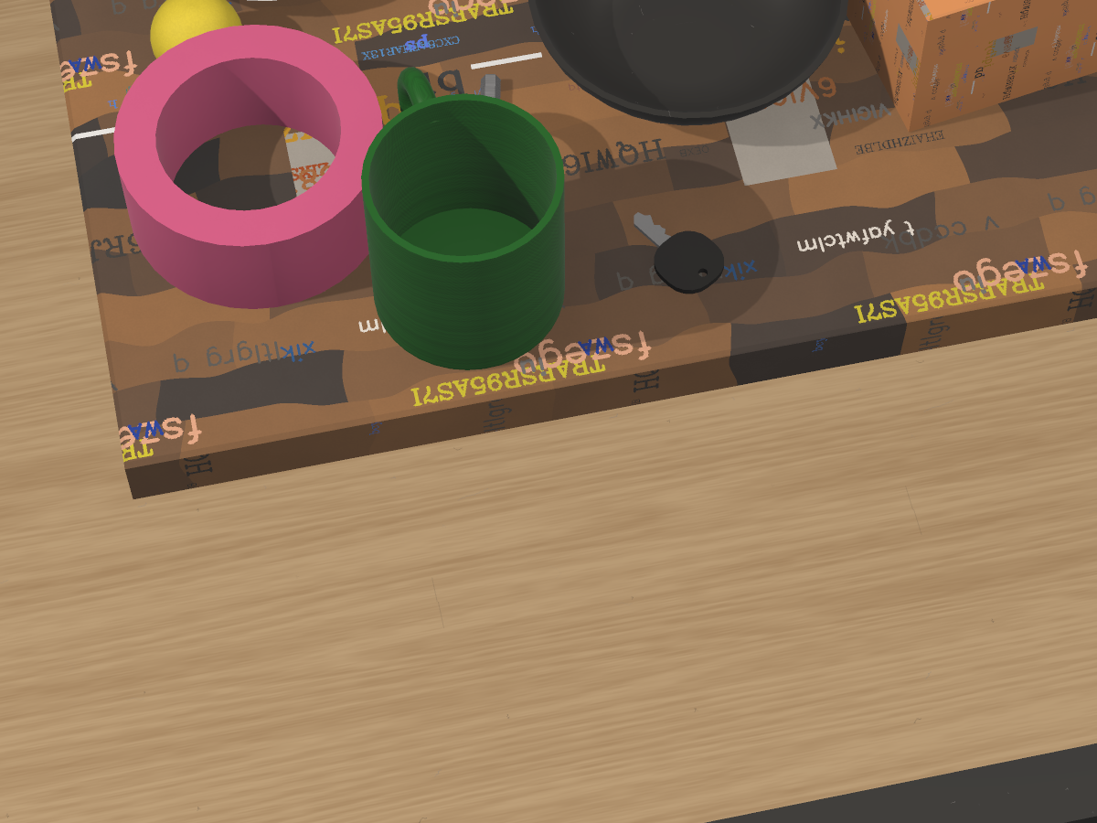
does the camera sit more than 1.6 m from the key near (682,257)
Yes or no? Answer: no
What's the depth of the mug near (464,207) in this frame (meters)? Answer: 1.25
Estimate the camera's range to pixel (677,464). Answer in meters. Answer: 2.22
Distance of pixel (344,152) from the lens (meters)? Answer: 1.21
If I'm looking through this camera, how far away is pixel (224,12) (meters)? Answer: 1.26
Determine whether pixel (556,257) is located at a distance greater than 2 m from the camera. Yes or no? Answer: no
Pixel (498,441) — depth (meters)? Answer: 2.23
